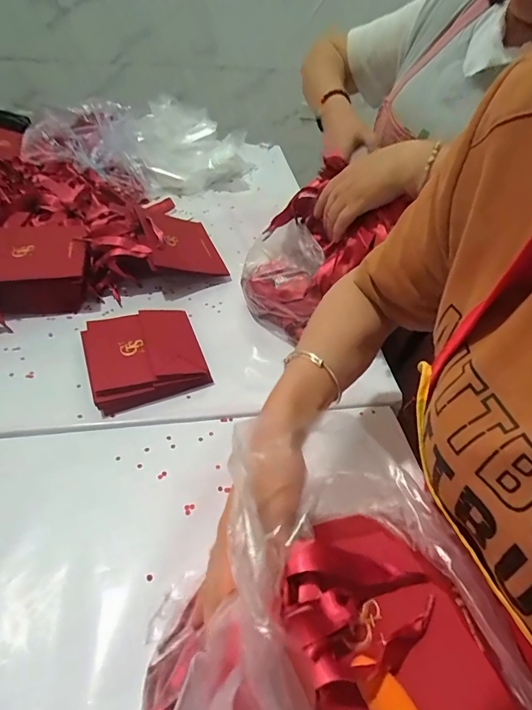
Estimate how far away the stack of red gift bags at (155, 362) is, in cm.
54.1
